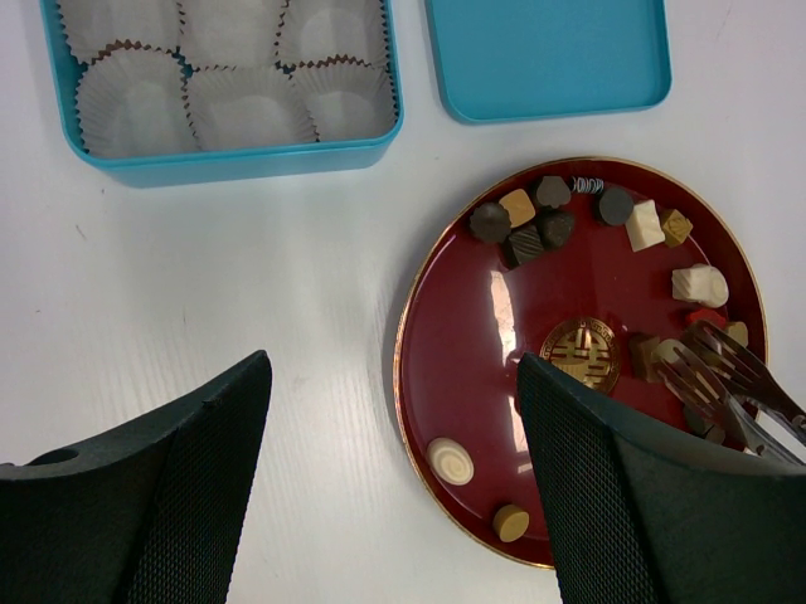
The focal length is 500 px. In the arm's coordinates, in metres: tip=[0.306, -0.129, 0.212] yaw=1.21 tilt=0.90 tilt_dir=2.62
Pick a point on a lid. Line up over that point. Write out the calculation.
Lid: pixel (516, 59)
Spot straight below the gripper: (338, 334)
Offset right in the image ≈ 0.129 m
Offset up in the image ≈ 0.203 m
Image right, in the arm's axes = (cos(yaw), sin(yaw)) = (cos(1.21), sin(1.21)) = (0.353, 0.936)
Image up, in the arm's axes = (-sin(yaw), cos(yaw)) = (-0.936, 0.353)
Move = offset right × image right + offset up × image up = 0.129 × (0.353, 0.936) + 0.203 × (-0.936, 0.353) = (-0.144, 0.192) m
Goal = tip + move = (0.306, -0.129) + (-0.144, 0.192) = (0.162, 0.063) m
Length of the move = √((-0.144)² + 0.192²) = 0.240 m
Lined up before moving (within 0.02 m)? 0.240 ≥ 0.02, so no
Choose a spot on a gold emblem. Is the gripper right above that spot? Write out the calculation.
Gold emblem: pixel (581, 346)
Spot straight below the gripper: (338, 334)
Offset right in the image ≈ 0.185 m
Offset up in the image ≈ -0.011 m
Image right, in the arm's axes = (cos(yaw), sin(yaw)) = (cos(1.21), sin(1.21)) = (0.353, 0.936)
Image up, in the arm's axes = (-sin(yaw), cos(yaw)) = (-0.936, 0.353)
Move = offset right × image right + offset up × image up = 0.185 × (0.353, 0.936) + (-0.011) × (-0.936, 0.353) = (0.076, 0.169) m
Goal = tip + move = (0.306, -0.129) + (0.076, 0.169) = (0.382, 0.040) m
Length of the move = √(0.076² + 0.169²) = 0.185 m
Lined up (within 0.02 m)? 0.185 ≥ 0.02, so no
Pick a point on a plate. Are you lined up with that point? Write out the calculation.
Plate: pixel (476, 313)
Spot straight below the gripper: (338, 334)
Offset right in the image ≈ 0.099 m
Offset up in the image ≈ 0.015 m
Image right, in the arm's axes = (cos(yaw), sin(yaw)) = (cos(1.21), sin(1.21)) = (0.353, 0.936)
Image up, in the arm's axes = (-sin(yaw), cos(yaw)) = (-0.936, 0.353)
Move = offset right × image right + offset up × image up = 0.099 × (0.353, 0.936) + 0.015 × (-0.936, 0.353) = (0.021, 0.098) m
Goal = tip + move = (0.306, -0.129) + (0.021, 0.098) = (0.327, -0.031) m
Length of the move = √(0.021² + 0.098²) = 0.100 m
Lined up (within 0.02 m)? 0.100 ≥ 0.02, so no
